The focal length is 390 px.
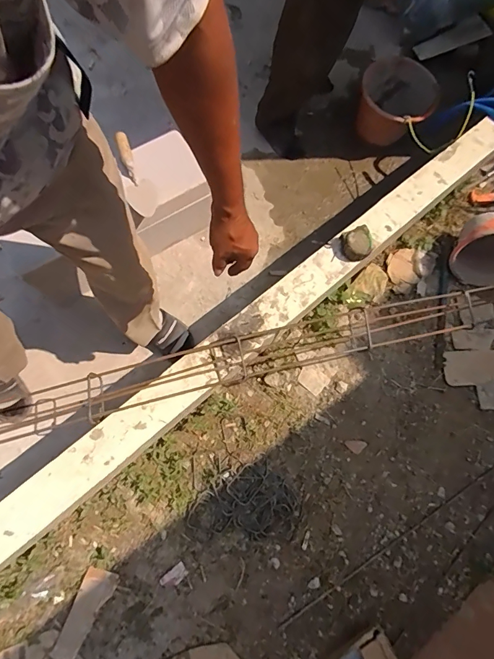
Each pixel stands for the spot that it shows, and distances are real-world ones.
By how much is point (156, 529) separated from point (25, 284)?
32.89 inches

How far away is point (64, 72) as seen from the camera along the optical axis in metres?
0.460

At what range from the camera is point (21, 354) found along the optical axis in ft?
3.462

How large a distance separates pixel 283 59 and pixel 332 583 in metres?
1.540

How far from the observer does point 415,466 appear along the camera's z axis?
1170 mm

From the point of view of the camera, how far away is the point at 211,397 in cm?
115.7

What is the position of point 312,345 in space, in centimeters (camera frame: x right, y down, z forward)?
(21.0, 5.1, 124.5)

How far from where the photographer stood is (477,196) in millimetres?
1440

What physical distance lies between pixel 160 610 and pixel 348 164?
5.135 feet

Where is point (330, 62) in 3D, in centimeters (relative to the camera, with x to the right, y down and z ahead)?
(24.2, -77.5, 112.7)

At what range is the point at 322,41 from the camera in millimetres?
1094

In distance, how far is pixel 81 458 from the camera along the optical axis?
0.802 m

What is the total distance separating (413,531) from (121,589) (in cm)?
81.0

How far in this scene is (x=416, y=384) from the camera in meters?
1.252

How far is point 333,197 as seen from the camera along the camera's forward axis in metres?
1.462

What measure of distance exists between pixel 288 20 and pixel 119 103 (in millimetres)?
714

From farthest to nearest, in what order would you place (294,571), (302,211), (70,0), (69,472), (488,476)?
(302,211) > (488,476) > (294,571) > (69,472) > (70,0)

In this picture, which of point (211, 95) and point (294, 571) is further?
point (294, 571)

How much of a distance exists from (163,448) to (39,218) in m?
0.719

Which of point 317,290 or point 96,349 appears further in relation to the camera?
point 96,349

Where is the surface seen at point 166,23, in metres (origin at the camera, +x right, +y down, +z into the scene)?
(-0.063, -0.240, 0.304)

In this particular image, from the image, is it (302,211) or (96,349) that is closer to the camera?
(96,349)

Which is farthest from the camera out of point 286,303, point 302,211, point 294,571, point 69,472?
point 302,211
